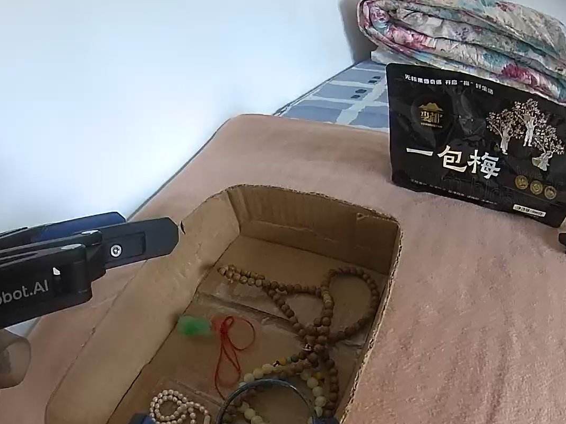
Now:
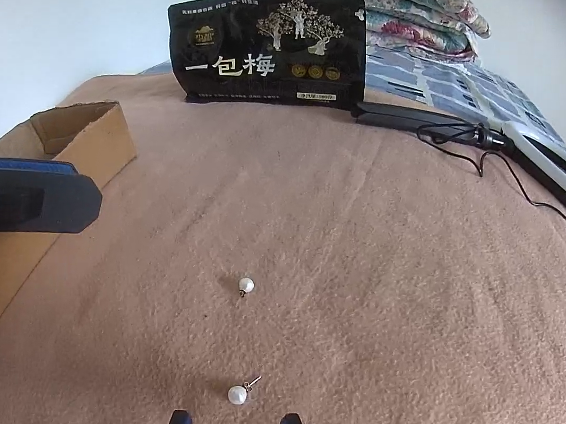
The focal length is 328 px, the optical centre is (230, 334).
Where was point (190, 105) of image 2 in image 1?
[406, 193]
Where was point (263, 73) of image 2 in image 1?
[486, 175]
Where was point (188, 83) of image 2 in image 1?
[404, 164]
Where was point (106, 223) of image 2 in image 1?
[404, 394]
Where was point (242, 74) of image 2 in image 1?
[466, 170]
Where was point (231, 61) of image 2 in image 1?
[458, 154]
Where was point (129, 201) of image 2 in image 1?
[419, 364]
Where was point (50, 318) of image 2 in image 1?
out of view
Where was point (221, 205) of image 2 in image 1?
[509, 386]
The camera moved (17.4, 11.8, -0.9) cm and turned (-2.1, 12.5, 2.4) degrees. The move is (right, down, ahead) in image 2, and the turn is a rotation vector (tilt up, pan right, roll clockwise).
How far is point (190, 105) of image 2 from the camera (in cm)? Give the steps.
In image 1: (406, 193)
Lens distortion: too large to triangulate
Depth by eye ≈ 34.5 cm
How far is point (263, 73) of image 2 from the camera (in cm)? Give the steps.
In image 1: (486, 175)
Lens distortion: too large to triangulate
Depth by eye ≈ 29.7 cm
